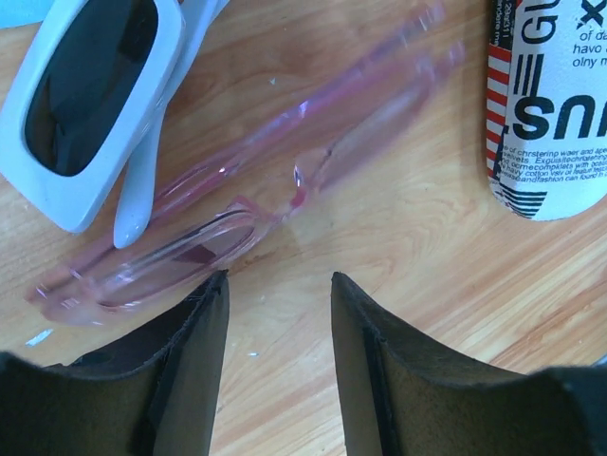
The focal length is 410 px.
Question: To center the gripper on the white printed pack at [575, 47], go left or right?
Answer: right

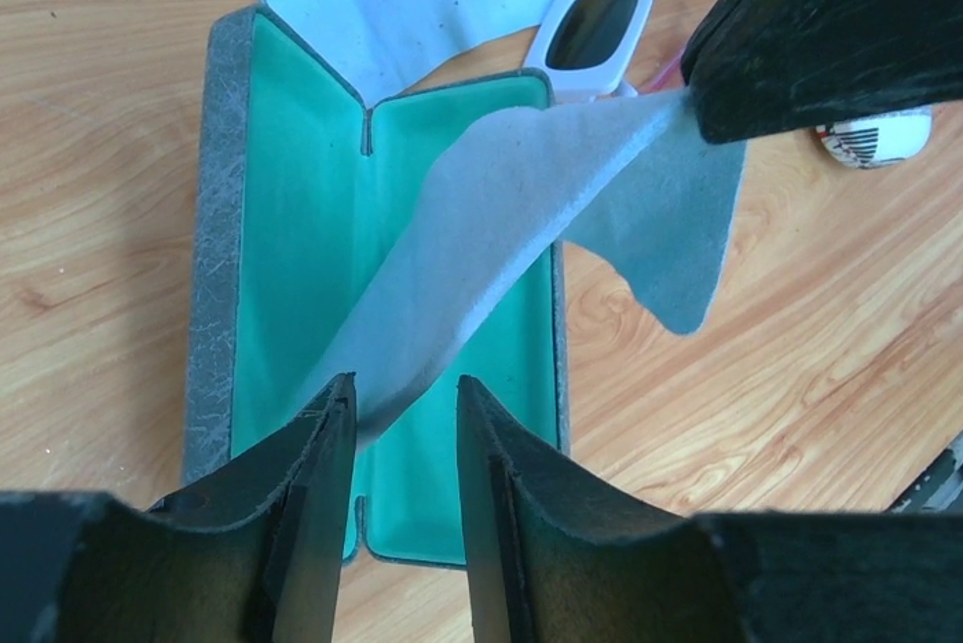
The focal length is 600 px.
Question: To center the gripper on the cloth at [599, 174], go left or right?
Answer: right

